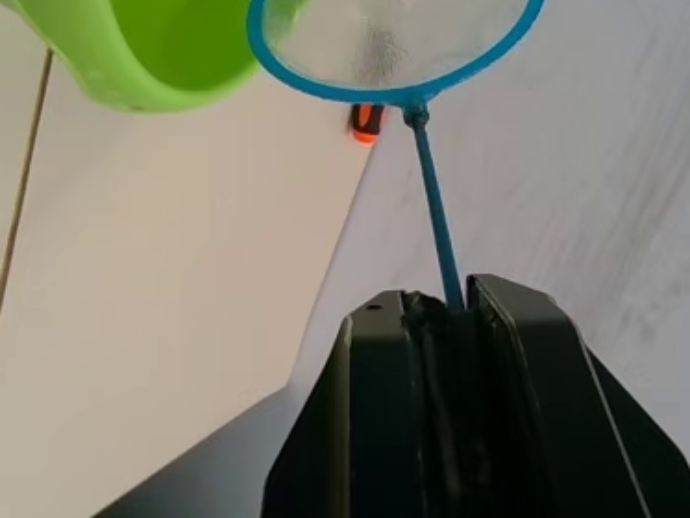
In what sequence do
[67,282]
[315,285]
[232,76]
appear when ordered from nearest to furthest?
[232,76] → [67,282] → [315,285]

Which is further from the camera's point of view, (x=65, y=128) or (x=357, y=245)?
(x=357, y=245)

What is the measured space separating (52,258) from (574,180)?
17.57 inches

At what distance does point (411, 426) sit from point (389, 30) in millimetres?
141

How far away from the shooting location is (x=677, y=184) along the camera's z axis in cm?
58.3

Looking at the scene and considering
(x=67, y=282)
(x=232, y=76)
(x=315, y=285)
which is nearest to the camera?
(x=232, y=76)

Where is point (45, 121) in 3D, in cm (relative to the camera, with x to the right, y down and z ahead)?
(-10.7, -4.9, 26.7)

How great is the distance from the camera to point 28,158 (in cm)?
27.0

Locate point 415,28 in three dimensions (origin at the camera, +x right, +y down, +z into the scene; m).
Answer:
(0.018, -0.058, 0.184)

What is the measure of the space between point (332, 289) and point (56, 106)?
38.9 cm

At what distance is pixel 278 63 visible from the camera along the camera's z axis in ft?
0.600

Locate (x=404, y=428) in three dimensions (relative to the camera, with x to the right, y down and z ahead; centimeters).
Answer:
(0.5, 1.5, 6.4)

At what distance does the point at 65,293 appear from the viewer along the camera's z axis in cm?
32.2

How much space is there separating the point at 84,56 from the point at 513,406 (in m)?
0.141

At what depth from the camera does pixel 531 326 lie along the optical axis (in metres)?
0.074

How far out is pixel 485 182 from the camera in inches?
25.20

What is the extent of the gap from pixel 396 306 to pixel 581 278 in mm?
578

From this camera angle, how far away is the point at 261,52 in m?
0.183

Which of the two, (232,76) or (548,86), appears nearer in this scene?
(232,76)

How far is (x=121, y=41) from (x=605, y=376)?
0.461 ft

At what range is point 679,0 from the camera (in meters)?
0.560

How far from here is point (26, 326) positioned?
309mm

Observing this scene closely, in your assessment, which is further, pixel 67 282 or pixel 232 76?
pixel 67 282
